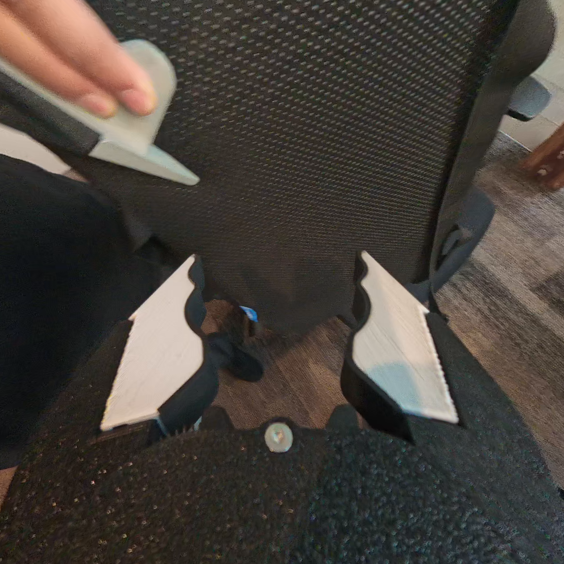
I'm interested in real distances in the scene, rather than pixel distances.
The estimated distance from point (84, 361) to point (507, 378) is one hundred twenty-eight centimetres.
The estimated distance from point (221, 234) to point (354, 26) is sixteen centimetres.
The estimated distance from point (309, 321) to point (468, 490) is thirty-four centimetres.
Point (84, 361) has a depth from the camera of twenty-nine centimetres.
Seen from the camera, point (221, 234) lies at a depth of twenty-two centimetres.
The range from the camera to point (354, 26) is thirteen centimetres.
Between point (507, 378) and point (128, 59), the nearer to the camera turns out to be point (128, 59).
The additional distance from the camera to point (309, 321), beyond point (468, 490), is thirty-four centimetres.
